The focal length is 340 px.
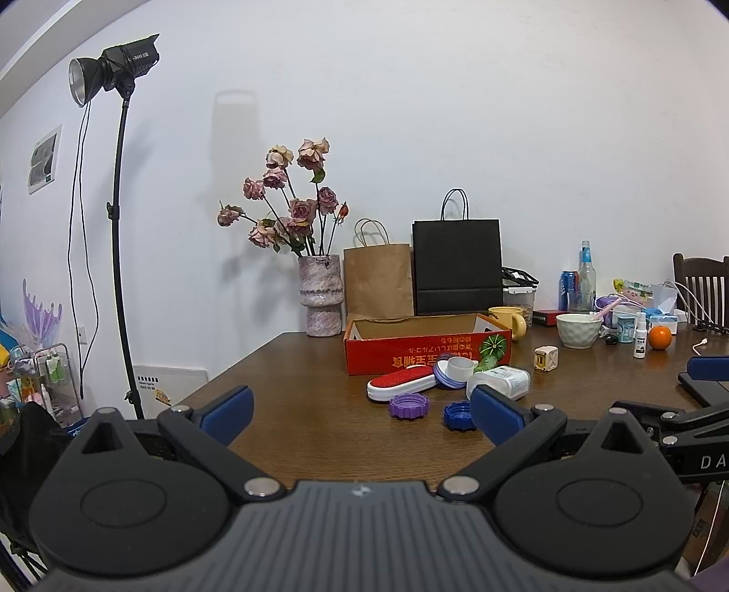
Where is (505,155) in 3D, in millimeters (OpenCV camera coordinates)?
(472, -492, 981)

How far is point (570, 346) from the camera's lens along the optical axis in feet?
2.26

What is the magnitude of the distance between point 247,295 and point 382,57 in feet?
3.23

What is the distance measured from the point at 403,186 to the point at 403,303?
0.38m

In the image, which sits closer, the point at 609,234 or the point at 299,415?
the point at 299,415

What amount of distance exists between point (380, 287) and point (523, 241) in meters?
0.50

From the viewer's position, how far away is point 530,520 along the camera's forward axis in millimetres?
45

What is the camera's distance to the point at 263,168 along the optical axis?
107.5 centimetres

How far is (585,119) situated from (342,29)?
38.24 inches

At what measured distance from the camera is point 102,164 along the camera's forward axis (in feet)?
3.75

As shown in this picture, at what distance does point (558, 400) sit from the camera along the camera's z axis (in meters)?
0.44

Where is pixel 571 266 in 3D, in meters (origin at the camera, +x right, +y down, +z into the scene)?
(0.712, -0.126, 1.001)

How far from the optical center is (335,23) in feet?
3.20

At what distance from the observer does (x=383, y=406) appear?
0.49 meters

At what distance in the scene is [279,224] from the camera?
0.97 metres

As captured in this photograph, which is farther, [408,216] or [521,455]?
[408,216]

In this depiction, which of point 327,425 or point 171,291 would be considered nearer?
point 327,425

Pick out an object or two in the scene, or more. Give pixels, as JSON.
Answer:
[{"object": "dark wooden chair", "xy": [702, 287]}]
